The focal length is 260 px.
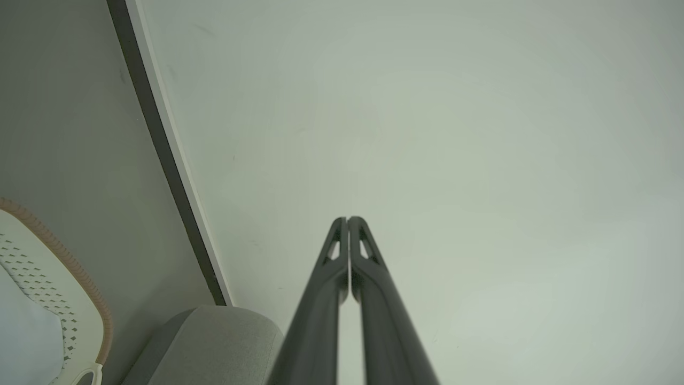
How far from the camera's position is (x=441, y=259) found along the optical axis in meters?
0.81

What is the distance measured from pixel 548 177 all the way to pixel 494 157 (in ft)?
0.54

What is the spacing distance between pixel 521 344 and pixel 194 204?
1.32 meters

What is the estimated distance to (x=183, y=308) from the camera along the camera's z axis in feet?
2.57

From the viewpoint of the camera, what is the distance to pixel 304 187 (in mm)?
703

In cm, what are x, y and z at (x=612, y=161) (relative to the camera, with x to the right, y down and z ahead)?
(67.9, -10.5, 62.5)

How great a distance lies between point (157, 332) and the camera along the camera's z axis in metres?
0.63

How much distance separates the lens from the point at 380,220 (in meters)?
0.75

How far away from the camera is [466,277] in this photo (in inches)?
33.48

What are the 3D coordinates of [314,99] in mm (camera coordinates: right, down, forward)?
(-62, -234, 586)

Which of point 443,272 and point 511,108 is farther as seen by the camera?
point 443,272

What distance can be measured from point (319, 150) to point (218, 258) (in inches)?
20.09

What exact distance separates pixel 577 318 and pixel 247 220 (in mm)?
1243

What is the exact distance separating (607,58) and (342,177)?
2.062 ft

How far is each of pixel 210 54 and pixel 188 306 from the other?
72.3cm

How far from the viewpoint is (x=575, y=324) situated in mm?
960

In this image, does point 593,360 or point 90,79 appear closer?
point 90,79

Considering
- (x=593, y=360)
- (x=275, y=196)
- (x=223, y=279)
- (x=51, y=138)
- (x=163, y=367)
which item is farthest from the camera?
(x=593, y=360)

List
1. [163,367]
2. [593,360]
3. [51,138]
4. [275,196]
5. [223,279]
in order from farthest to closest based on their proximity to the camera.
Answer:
1. [593,360]
2. [223,279]
3. [275,196]
4. [163,367]
5. [51,138]

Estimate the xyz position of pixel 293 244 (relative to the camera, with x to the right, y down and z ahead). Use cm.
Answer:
(-15.0, 12.8, 80.9)

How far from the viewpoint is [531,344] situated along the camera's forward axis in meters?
1.03

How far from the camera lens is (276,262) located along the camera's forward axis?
85.1 centimetres
